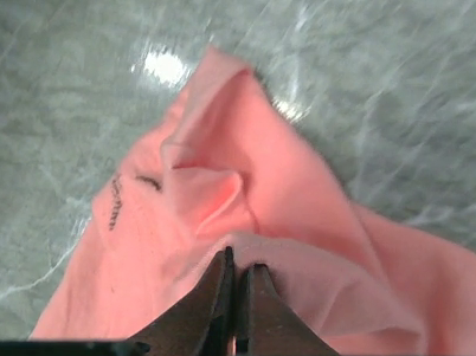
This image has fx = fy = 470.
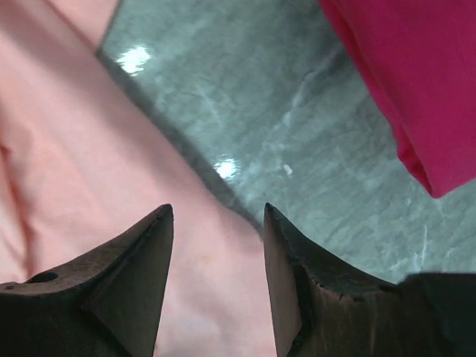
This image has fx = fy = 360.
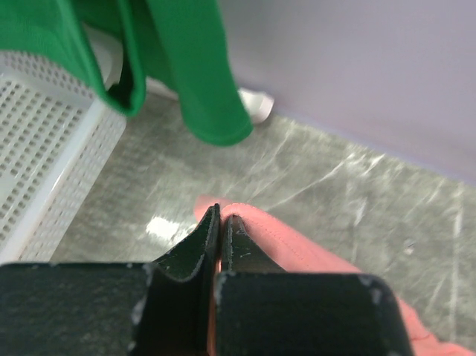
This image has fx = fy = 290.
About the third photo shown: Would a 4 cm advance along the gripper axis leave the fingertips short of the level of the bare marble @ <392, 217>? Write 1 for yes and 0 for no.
1
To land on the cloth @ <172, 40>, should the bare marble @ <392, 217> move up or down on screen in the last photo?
Up
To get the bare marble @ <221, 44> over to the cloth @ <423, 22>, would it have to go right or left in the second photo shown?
Right
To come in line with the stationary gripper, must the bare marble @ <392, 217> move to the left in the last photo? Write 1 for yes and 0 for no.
1
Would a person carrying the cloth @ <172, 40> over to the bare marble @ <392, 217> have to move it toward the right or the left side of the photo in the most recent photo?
Right
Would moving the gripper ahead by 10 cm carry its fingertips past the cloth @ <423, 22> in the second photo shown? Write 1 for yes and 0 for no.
1
